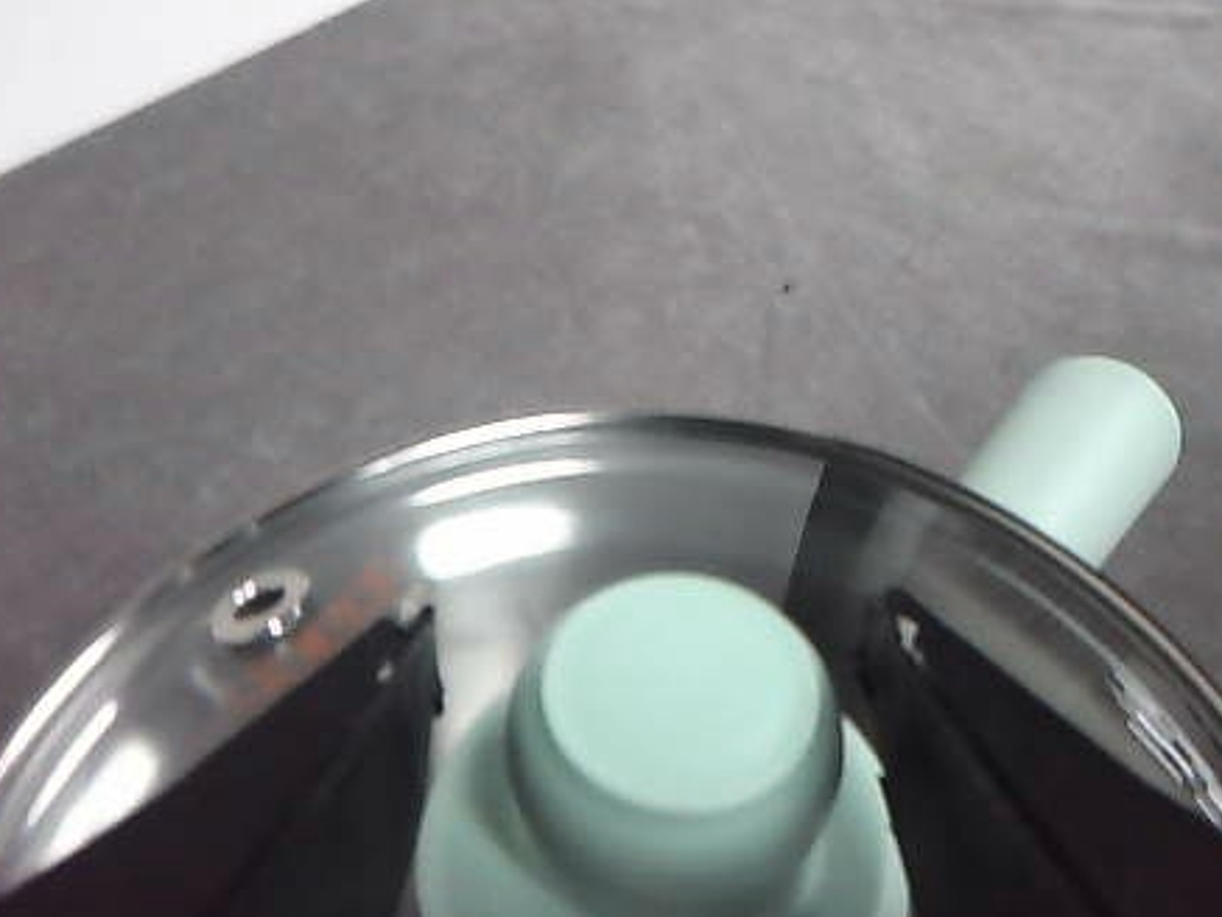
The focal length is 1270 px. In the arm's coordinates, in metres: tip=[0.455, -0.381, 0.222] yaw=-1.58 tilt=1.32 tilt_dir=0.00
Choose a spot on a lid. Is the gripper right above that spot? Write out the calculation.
Lid: at (499, 524)
Spot straight below the gripper: (662, 636)
Gap right in the image ≈ -0.026 m
Gap up in the image ≈ 0.056 m
Image right, in the arm's axes = (cos(yaw), sin(yaw)) = (cos(-1.58), sin(-1.58)) = (-0.009, -1.000)
Image up, in the arm's axes = (-sin(yaw), cos(yaw)) = (1.000, -0.009)
Move = gap right * image right + gap up * image up = -0.026 * (-0.009, -1.000) + 0.056 * (1.000, -0.009) = (0.056, 0.025) m
New position = tip + move = (0.455, -0.381) + (0.056, 0.025) = (0.511, -0.356) m
Distance to move = sqrt(0.056^2 + 0.025^2) = 0.061 m
Lined up (within 0.02 m)? 0.061 >= 0.02, so no
